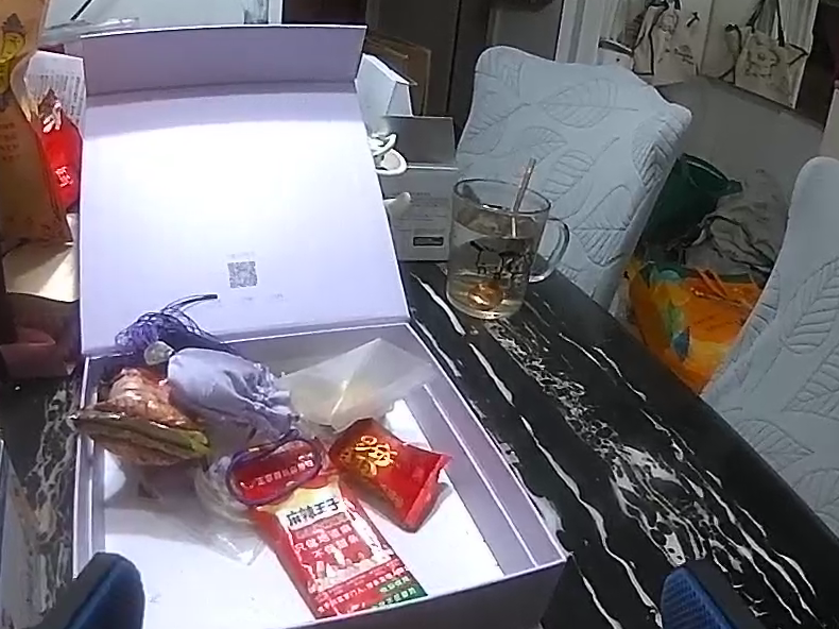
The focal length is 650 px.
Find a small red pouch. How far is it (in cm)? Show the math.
Position in the image: (390, 469)
Opposite edges: (339, 435), (437, 500)
Apparent size = sqrt((437 - 339)**2 + (500 - 435)**2) = 118 px
Actual size ~ 7.0 cm
Distance = focal length * actual size / apparent size = 650 * 7.0 / 118 = 38.6 cm
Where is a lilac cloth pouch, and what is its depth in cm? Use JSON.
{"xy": [230, 389], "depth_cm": 34.2}
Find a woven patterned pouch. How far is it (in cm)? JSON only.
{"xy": [146, 415], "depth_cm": 33.0}
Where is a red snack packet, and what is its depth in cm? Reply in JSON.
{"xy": [342, 543], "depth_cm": 33.4}
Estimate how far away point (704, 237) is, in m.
1.964
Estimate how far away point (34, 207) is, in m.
0.419
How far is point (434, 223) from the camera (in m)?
0.650
